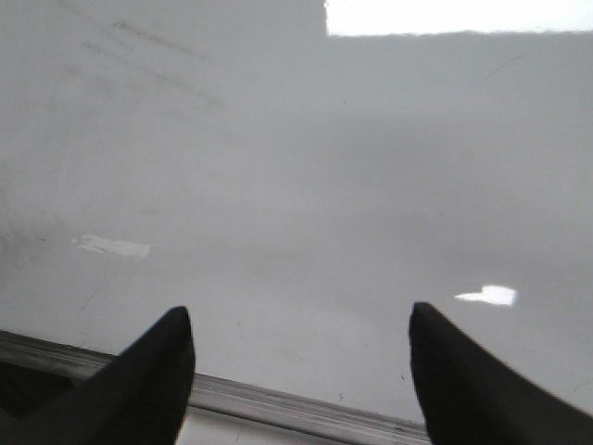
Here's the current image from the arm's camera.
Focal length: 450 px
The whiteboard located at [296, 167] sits 28 centimetres from the camera.
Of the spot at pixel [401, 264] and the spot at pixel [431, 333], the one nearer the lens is the spot at pixel [431, 333].
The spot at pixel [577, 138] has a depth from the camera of 25 centimetres.
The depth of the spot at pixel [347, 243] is 27 centimetres.
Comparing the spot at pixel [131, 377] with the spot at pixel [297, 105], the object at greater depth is the spot at pixel [297, 105].
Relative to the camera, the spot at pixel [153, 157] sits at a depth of 30 centimetres.
